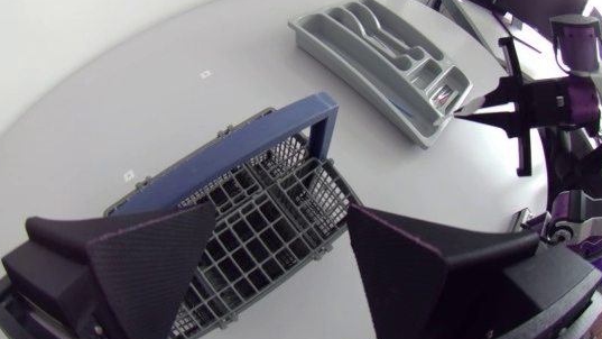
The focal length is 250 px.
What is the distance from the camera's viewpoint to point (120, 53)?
0.442 meters

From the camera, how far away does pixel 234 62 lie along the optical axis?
1.491ft

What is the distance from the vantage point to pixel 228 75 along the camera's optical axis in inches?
17.20

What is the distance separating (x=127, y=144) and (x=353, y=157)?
0.377 m

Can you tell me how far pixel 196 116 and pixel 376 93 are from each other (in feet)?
0.993

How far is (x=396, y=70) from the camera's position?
42.8 cm

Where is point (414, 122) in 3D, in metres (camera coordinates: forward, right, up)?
(0.437, 0.213, 0.083)

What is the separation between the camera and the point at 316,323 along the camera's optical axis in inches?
11.24

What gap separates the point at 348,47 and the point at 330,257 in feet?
1.315

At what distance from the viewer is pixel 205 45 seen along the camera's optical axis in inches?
18.51

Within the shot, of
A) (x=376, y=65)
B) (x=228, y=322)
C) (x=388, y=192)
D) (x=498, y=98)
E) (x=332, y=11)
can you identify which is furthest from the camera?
(x=332, y=11)

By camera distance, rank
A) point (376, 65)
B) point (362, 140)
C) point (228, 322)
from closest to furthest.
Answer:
1. point (228, 322)
2. point (362, 140)
3. point (376, 65)

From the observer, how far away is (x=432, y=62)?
0.475 meters

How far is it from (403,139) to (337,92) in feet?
0.479

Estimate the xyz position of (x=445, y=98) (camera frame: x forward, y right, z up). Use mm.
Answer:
(480, 321, 149)

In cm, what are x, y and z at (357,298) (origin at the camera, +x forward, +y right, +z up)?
(30.4, 7.5, -17.3)

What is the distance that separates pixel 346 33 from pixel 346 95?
0.139 m

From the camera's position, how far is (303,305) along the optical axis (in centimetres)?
29.4

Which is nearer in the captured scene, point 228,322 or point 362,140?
point 228,322

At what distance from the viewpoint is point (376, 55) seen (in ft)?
1.436

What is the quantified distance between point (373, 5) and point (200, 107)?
50.5cm

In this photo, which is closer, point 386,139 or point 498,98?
point 498,98
